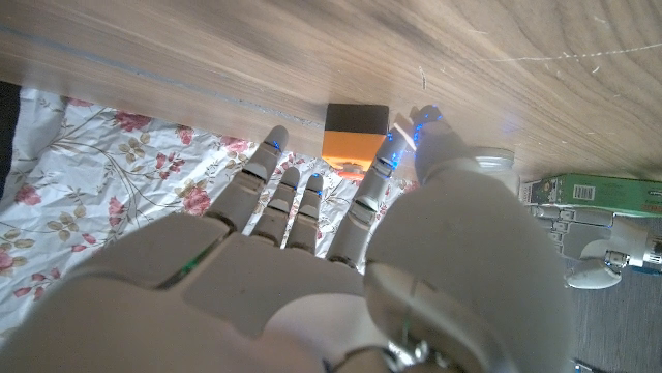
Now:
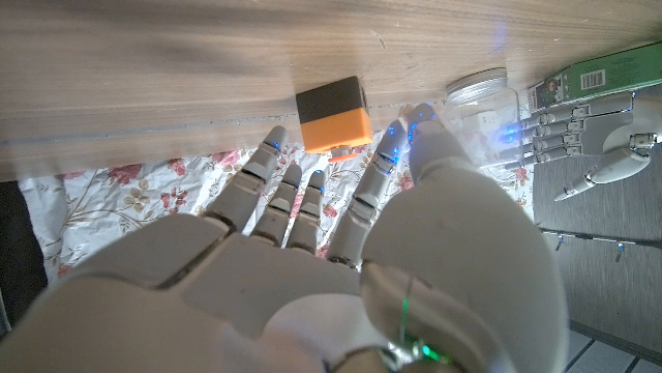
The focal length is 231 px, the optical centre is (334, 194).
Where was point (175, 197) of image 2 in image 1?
[170, 162]
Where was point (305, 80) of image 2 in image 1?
[343, 92]
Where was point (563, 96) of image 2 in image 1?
[555, 198]
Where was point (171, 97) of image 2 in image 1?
[218, 58]
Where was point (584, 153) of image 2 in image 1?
[564, 254]
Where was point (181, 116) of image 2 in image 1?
[216, 82]
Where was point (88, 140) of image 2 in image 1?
[117, 71]
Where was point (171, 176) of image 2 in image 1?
[174, 141]
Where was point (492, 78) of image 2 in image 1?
[501, 157]
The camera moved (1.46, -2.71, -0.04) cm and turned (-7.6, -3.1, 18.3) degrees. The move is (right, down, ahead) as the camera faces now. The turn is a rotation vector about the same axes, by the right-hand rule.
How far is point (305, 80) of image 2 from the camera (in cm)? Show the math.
In image 1: (343, 92)
Lens distortion: small, but non-square pixels can throw off triangulation
Depth: about 23.5 cm
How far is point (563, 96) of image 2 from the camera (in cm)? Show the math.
In image 1: (555, 198)
Lens distortion: small, but non-square pixels can throw off triangulation
Depth: about 41.9 cm
